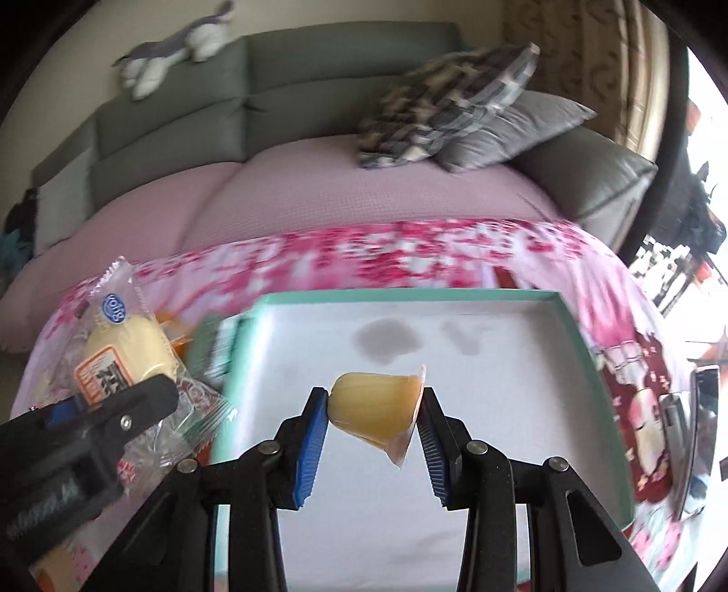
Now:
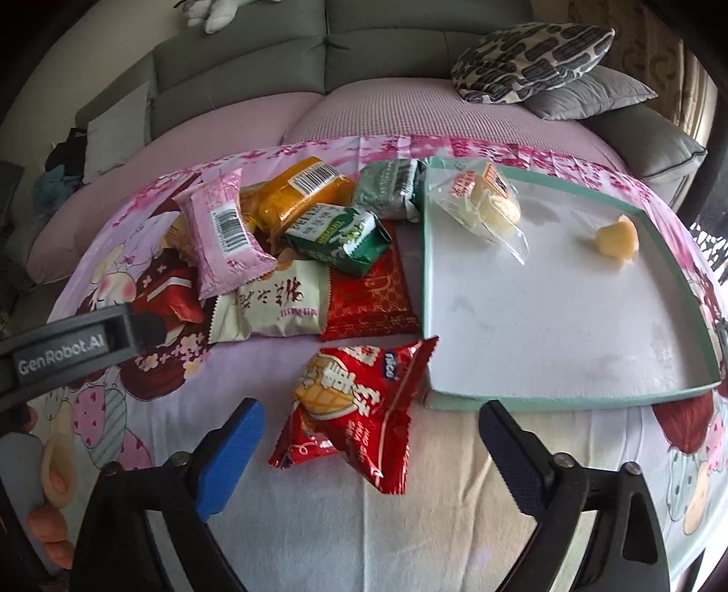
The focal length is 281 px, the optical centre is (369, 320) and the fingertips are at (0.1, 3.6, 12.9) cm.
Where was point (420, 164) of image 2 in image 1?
[243, 320]
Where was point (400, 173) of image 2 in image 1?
[211, 342]
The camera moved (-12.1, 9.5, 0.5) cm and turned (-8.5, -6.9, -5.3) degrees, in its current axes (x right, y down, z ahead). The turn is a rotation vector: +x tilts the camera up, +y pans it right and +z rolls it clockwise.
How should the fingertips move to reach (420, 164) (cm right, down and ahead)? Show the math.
Same point in image 1: (243, 320)
Lens distortion: too large to triangulate
Estimated depth: about 21.6 cm
Right of the camera: about 4.5 cm
Down from the camera: about -13.7 cm
Offset = (right, down, depth) - fingertips = (4.5, -13.7, 21.6) - (0.1, 3.6, 12.9) = (4.4, -17.3, 8.7) cm
Between the fingers? no
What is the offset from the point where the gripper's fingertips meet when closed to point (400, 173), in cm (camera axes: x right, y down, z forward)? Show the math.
Same point in image 1: (211, 342)
Lens distortion: too large to triangulate
Estimated depth: about 20.6 cm
Right of the camera: about 2.6 cm
Down from the camera: about -12.1 cm
Offset = (right, down, depth) - fingertips = (2.6, -12.1, 20.6) - (0.1, 3.6, 12.9) = (2.5, -15.7, 7.7) cm
Between the fingers? no
